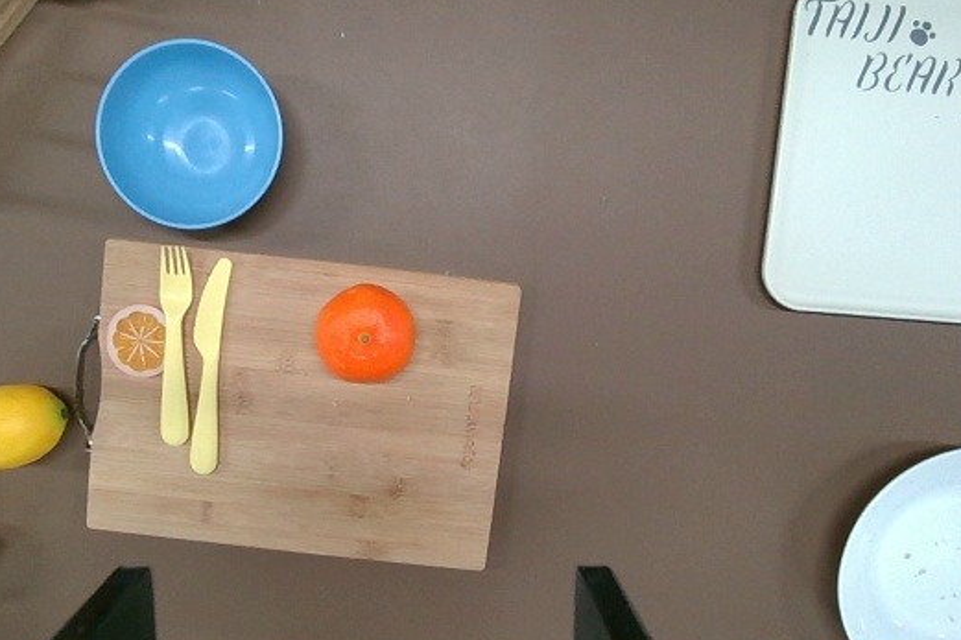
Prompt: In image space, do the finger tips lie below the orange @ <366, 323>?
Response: Yes.

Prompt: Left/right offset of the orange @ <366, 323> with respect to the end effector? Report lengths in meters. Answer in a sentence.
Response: It comes to 0.023 m to the left.

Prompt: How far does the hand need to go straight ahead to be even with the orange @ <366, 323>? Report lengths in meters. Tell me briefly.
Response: Approximately 0.351 m.

